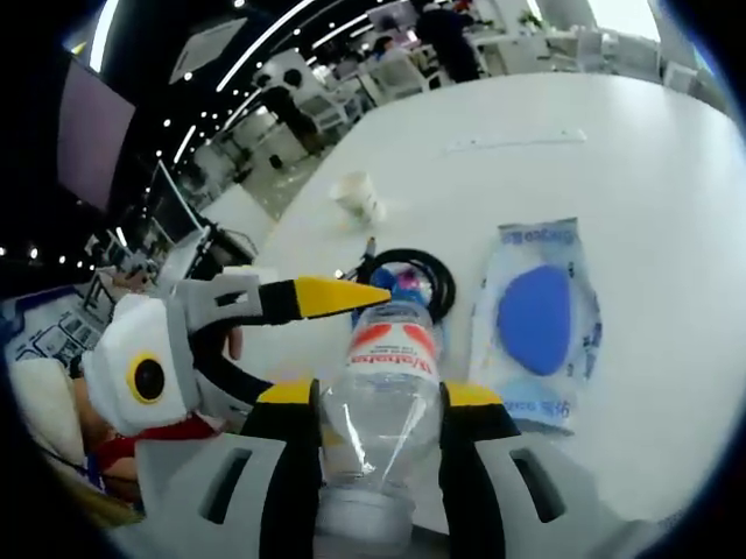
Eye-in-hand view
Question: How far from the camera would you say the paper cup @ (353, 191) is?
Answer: 34.8 centimetres

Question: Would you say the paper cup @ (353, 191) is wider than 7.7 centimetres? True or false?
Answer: false

